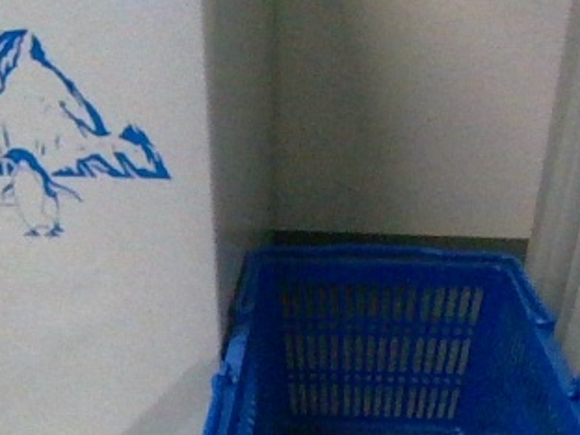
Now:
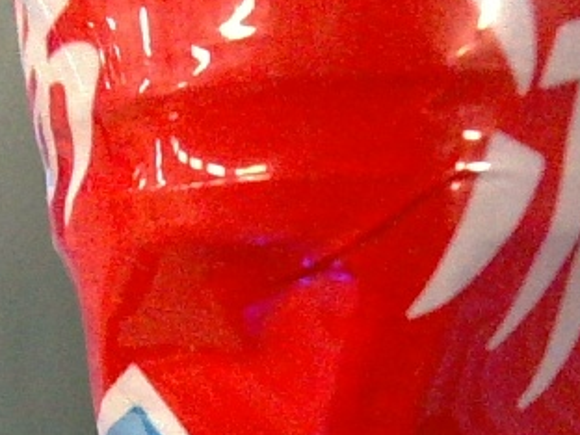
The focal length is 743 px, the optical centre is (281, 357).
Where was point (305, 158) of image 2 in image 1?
out of view
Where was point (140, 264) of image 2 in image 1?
out of view
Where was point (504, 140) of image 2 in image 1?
out of view
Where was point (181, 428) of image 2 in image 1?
out of view
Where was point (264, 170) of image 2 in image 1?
out of view
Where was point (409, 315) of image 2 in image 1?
out of view
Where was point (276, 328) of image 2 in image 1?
out of view
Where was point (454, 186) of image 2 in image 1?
out of view
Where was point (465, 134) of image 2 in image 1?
out of view
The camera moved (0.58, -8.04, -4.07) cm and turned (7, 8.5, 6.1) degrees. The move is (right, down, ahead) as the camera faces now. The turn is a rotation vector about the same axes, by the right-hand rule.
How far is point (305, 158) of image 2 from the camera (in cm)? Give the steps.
Match in image 1: out of view, so can't triangulate
Depth ≈ 5.8 cm
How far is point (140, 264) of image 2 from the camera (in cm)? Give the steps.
Match in image 1: out of view, so can't triangulate
Depth ≈ 6.3 cm
